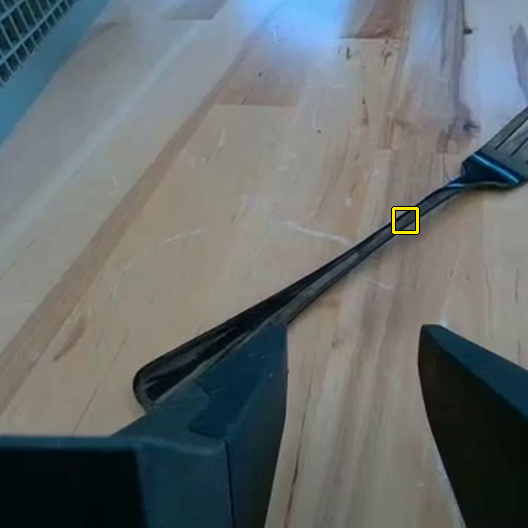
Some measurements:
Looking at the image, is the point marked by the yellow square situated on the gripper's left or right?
Right
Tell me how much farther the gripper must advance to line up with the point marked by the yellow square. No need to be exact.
Roughly 0.07 meters
